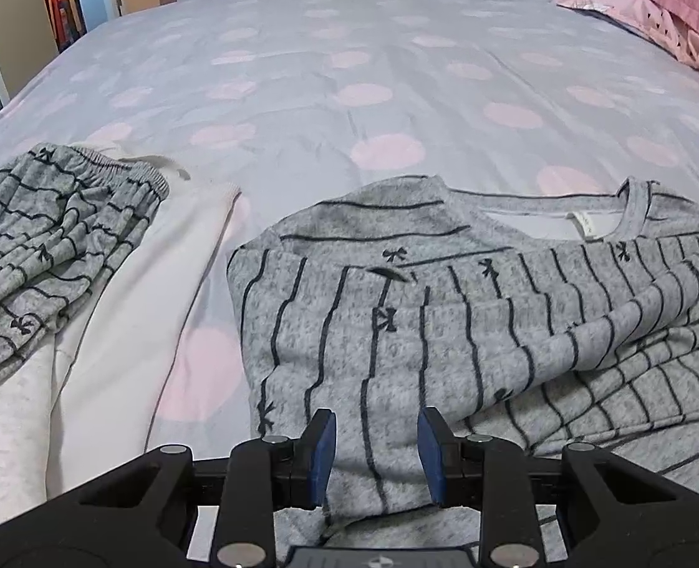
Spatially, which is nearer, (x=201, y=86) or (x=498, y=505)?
(x=498, y=505)

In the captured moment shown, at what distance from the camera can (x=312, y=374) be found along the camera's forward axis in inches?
9.64

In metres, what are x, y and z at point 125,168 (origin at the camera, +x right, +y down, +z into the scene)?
(-0.195, -0.102, 0.366)

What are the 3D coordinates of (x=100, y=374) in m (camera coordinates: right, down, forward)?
(-0.153, 0.052, 0.253)

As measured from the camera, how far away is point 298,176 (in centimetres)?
40.4

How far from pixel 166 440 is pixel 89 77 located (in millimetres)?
776

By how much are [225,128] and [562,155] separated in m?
0.357

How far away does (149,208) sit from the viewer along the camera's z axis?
338 millimetres

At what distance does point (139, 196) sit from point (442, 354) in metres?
0.248

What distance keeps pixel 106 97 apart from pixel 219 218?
0.449 m

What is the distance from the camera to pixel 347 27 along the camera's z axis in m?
0.740

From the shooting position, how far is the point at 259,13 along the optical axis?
0.862 m

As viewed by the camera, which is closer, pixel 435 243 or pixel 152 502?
pixel 152 502

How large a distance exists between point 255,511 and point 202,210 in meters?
0.313

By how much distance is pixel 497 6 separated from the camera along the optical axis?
891 mm

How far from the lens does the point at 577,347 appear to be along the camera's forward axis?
0.777 feet

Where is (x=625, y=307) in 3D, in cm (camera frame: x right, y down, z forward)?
(17.4, 1.3, 26.0)

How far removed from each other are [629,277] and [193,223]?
0.328 metres

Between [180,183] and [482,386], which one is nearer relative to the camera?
[482,386]

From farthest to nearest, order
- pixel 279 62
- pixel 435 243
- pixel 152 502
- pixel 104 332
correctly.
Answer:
1. pixel 279 62
2. pixel 435 243
3. pixel 104 332
4. pixel 152 502

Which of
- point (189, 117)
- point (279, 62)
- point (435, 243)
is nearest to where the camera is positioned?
point (435, 243)

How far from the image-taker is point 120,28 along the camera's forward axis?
97.9 cm

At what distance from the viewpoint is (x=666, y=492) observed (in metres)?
0.063
